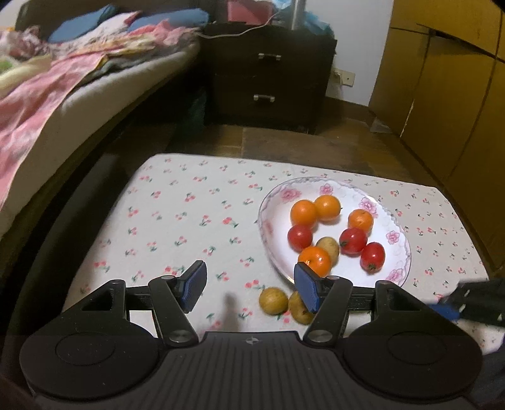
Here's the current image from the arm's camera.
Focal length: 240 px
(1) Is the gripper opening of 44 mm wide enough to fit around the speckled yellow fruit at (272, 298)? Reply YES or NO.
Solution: YES
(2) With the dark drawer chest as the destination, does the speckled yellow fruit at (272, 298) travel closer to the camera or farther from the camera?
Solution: farther
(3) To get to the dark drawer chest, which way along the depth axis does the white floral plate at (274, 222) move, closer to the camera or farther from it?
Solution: farther
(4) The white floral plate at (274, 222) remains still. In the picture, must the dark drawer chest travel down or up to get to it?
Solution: down
